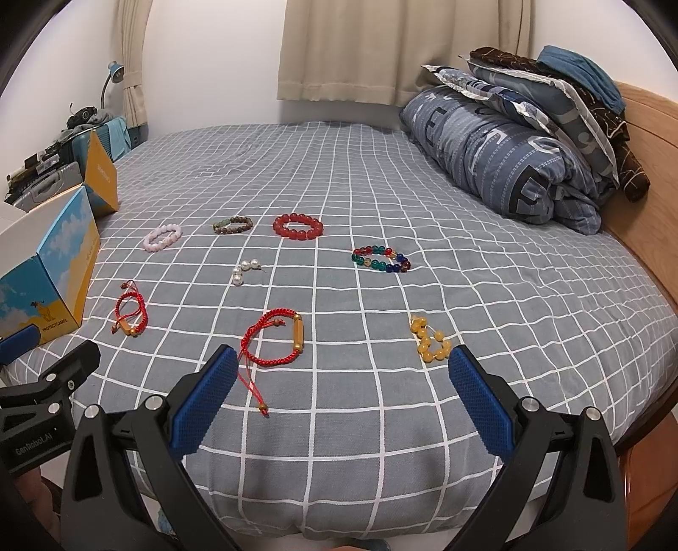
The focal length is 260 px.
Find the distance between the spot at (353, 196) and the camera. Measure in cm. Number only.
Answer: 52.6
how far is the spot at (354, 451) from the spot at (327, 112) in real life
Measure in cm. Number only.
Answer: 129.9
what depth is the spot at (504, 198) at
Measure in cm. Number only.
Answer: 49.2
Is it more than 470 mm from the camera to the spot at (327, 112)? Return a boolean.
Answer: True
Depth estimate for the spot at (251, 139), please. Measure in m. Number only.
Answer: 0.944
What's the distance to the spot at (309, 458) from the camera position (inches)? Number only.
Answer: 5.6
